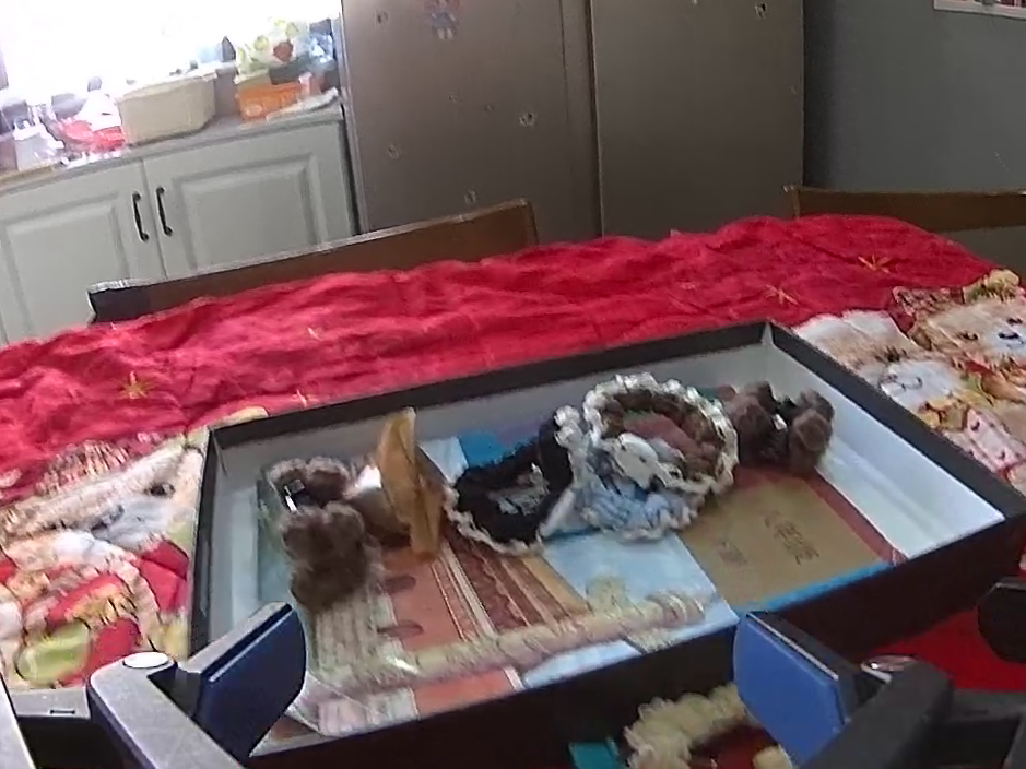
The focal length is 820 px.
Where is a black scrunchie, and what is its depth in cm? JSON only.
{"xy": [509, 498], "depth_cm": 36.2}
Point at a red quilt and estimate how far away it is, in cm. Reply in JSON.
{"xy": [320, 340], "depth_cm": 54.8}
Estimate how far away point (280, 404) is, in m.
0.485
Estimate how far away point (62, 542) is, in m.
0.371
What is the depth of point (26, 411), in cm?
49.9
